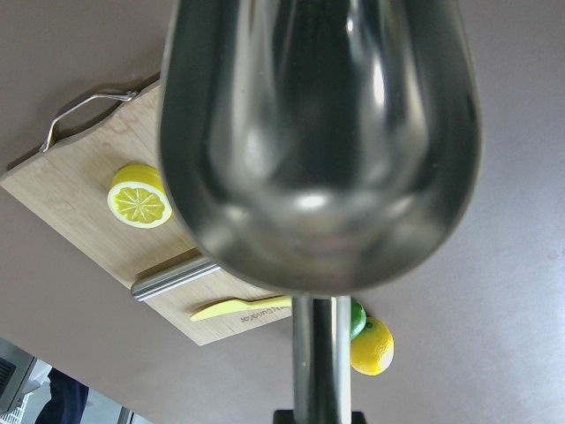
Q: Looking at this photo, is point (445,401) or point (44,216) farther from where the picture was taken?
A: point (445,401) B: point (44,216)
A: A
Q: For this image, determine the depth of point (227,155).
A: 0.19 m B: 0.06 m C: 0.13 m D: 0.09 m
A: C
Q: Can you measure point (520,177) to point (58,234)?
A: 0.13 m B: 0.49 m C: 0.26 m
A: B
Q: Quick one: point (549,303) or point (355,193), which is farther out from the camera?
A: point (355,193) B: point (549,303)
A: B
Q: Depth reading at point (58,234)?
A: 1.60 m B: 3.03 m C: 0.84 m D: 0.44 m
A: D
